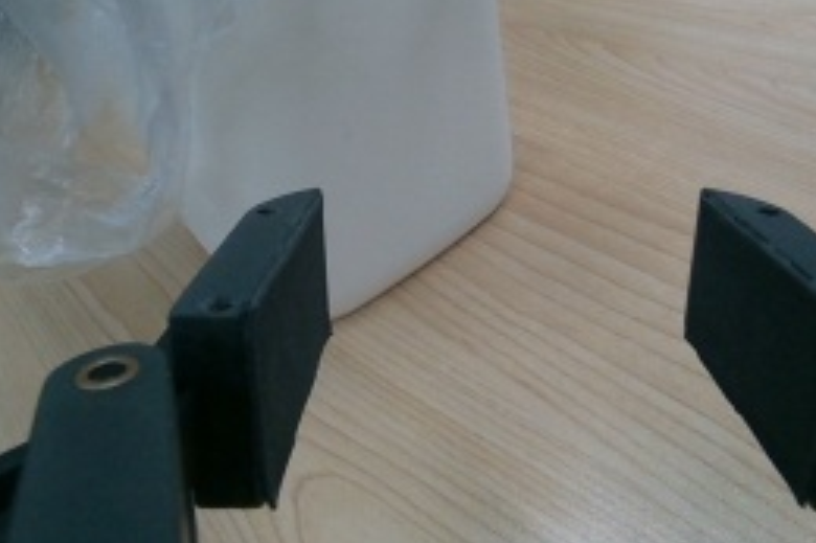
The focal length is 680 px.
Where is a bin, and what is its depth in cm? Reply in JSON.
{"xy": [365, 123], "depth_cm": 18.9}
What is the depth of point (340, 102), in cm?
18.0
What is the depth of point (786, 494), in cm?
14.7
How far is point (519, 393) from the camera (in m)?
0.180
